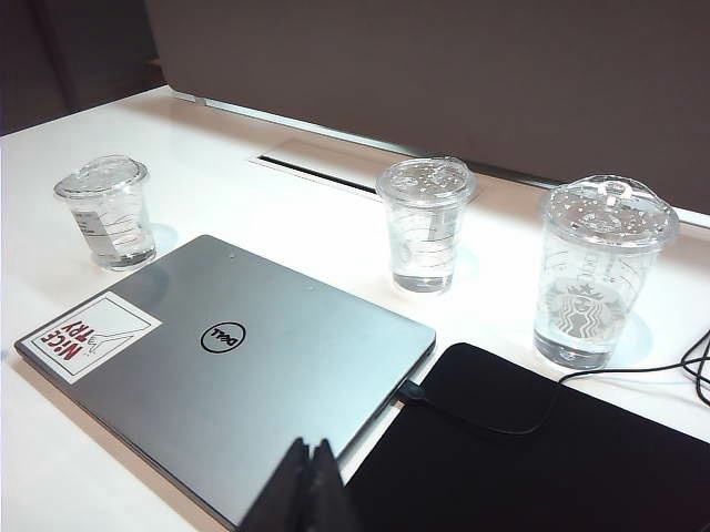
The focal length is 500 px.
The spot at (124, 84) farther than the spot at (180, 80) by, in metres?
0.896
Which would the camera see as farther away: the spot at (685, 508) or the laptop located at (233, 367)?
laptop located at (233, 367)
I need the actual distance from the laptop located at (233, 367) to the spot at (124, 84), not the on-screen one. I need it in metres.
1.938
